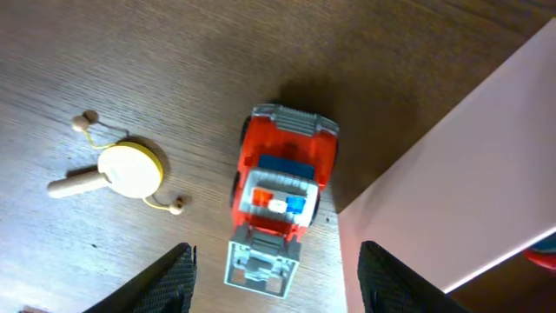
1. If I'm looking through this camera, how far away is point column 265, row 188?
0.150m
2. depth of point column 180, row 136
0.219m
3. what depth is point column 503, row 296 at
0.262m
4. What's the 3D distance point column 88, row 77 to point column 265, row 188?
0.161m
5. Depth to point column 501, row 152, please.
0.135m
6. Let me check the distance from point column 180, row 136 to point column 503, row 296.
0.326m
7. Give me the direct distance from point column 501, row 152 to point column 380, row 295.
0.106m
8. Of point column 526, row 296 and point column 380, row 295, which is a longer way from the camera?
point column 526, row 296
